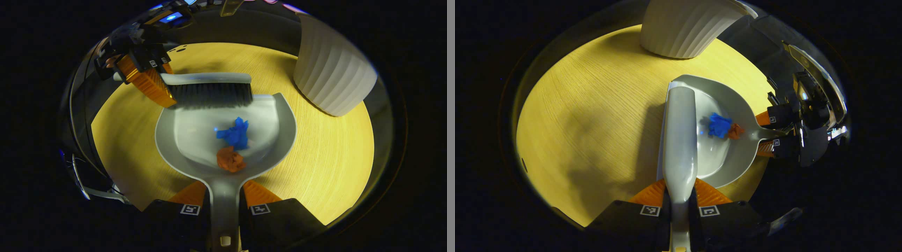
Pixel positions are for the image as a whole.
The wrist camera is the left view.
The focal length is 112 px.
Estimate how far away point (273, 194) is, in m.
0.082
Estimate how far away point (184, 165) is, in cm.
13.6
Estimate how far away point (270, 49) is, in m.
0.333
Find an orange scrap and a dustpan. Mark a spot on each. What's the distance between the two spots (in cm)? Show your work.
Orange scrap: pixel (229, 159), depth: about 14.2 cm
Dustpan: pixel (195, 140), depth: about 16.7 cm
Difference across the image: about 5.7 cm
Depth difference = 16.7 - 14.2 = 2.5 cm
Total distance = sqrt(difference across the image^2 + depth difference^2) = sqrt(5.7^2 + 2.5^2) = 6.2 cm
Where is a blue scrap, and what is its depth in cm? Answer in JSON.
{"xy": [234, 134], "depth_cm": 15.7}
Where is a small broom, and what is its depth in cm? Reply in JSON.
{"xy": [209, 89], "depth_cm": 15.3}
